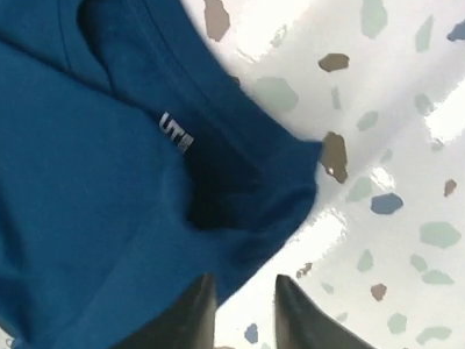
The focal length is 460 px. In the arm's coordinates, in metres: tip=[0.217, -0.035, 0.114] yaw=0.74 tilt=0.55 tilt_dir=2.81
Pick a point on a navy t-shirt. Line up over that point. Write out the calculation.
Navy t-shirt: pixel (69, 163)
Spot straight below the gripper: (298, 190)
Error right in the image ≈ -0.135 m
Error up in the image ≈ 0.005 m
Image right, in the arm's axes = (cos(yaw), sin(yaw)) = (cos(0.74), sin(0.74)) = (0.738, 0.674)
Image up, in the arm's axes = (-sin(yaw), cos(yaw)) = (-0.674, 0.738)
Move = error right × image right + error up × image up = -0.135 × (0.738, 0.674) + 0.005 × (-0.674, 0.738) = (-0.103, -0.087) m
Goal = tip + move = (0.217, -0.035) + (-0.103, -0.087) = (0.114, -0.122) m
Length of the move = √((-0.103)² + (-0.087)²) = 0.135 m
Lined up before moving (within 0.02 m)? 0.135 ≥ 0.02, so no
